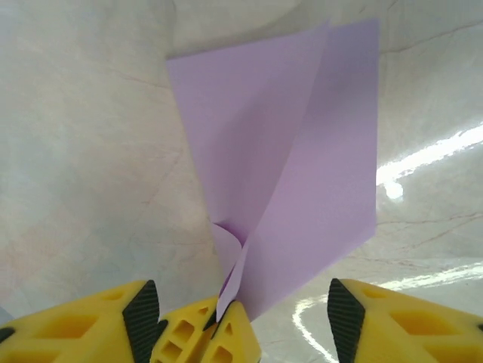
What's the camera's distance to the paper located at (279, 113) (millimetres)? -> around 139 millimetres
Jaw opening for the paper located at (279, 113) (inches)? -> around 3.9 inches
